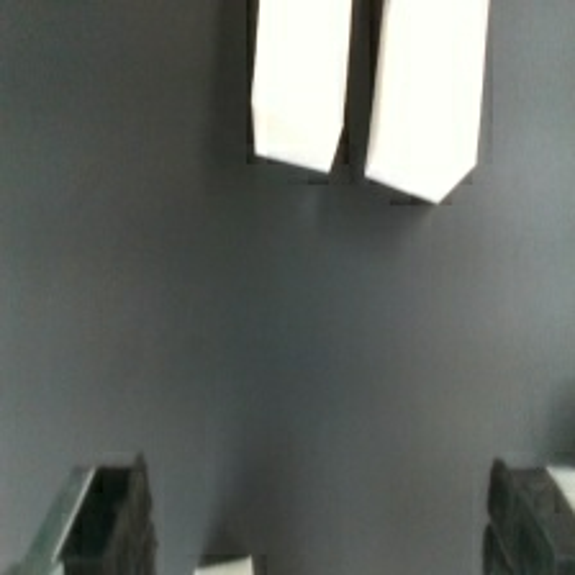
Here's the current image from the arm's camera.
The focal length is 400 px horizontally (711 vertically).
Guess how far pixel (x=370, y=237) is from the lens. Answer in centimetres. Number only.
16.3
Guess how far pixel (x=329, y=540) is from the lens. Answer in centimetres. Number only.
15.3
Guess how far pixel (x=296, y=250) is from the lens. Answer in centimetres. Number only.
16.1
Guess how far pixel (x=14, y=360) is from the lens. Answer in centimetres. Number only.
15.3
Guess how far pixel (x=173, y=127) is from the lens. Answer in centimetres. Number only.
16.3
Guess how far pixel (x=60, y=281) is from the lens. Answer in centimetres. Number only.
15.6
